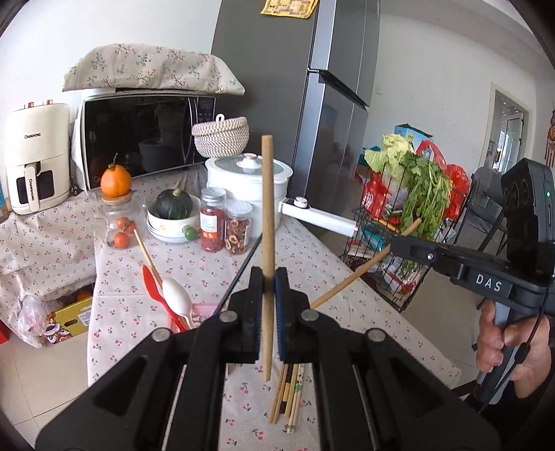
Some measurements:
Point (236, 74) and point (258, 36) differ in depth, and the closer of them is point (258, 36).
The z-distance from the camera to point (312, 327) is 7.2 cm.
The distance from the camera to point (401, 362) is 5.1 cm.
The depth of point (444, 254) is 12.7 cm.
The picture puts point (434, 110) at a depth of 190.7 cm.
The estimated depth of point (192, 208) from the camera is 53.8 cm.
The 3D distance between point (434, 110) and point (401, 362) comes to 307.5 cm.
